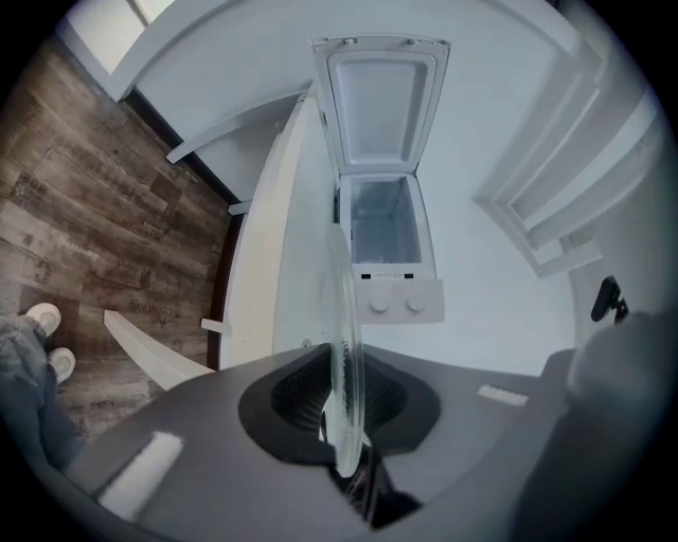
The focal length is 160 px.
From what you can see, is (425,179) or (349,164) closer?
(349,164)

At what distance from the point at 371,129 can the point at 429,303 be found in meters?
0.416

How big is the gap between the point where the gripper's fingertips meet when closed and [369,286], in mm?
230

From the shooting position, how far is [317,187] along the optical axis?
26.4 cm

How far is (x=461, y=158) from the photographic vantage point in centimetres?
53.2

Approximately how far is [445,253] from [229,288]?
45.47 inches

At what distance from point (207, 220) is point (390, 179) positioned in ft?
3.027

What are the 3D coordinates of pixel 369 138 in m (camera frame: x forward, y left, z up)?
(0.325, -0.080, 0.322)

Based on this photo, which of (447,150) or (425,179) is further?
(425,179)

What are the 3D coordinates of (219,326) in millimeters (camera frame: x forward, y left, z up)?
(677, 590, -294)

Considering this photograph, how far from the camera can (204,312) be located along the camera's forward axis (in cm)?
72.2

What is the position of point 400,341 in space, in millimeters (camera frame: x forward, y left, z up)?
(612, -271, -308)

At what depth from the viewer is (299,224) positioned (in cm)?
18.2

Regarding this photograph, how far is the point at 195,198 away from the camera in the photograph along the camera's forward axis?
621 millimetres

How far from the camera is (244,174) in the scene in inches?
26.51

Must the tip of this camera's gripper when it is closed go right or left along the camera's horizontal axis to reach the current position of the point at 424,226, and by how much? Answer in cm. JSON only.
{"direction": "right", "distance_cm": 21.8}

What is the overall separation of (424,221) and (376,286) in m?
0.221

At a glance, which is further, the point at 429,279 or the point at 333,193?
the point at 333,193

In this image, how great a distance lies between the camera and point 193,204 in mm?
616

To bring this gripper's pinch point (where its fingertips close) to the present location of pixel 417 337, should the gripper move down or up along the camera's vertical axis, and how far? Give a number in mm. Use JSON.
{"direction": "down", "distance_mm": 240}

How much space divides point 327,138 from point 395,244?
0.461m

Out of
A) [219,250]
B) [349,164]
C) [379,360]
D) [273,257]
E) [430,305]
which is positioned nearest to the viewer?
[379,360]

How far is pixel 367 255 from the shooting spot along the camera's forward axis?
645 millimetres

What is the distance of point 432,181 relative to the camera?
704mm

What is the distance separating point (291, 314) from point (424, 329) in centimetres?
66.2

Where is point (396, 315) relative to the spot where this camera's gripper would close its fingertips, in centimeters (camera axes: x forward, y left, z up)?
(20.0, -11.5, -4.4)

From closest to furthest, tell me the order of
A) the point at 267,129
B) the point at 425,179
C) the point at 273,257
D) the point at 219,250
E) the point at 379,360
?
1. the point at 379,360
2. the point at 273,257
3. the point at 267,129
4. the point at 425,179
5. the point at 219,250
